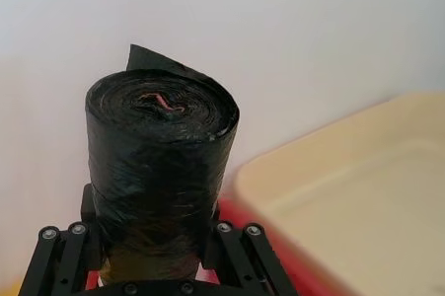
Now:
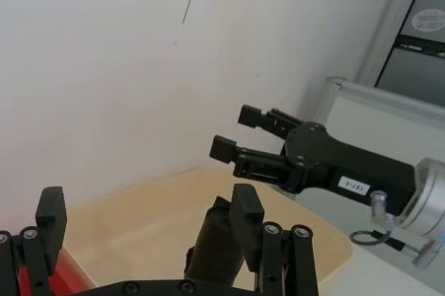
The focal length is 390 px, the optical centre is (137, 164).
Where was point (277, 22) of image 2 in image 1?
out of view
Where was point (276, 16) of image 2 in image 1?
out of view
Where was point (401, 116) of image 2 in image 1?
out of view
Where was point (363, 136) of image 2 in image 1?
out of view
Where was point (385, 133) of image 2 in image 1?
out of view
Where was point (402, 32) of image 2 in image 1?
out of view
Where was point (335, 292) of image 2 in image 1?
out of view
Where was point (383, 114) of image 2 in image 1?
out of view
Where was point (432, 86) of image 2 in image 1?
out of view
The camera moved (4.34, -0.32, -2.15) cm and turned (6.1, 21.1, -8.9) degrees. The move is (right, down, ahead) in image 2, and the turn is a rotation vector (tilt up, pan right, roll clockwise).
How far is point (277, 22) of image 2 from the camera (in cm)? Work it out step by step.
In image 1: out of view, so can't triangulate
Estimated depth ≈ 61.0 cm
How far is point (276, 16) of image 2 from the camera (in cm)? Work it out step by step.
In image 1: out of view, so can't triangulate
Estimated depth ≈ 60.1 cm
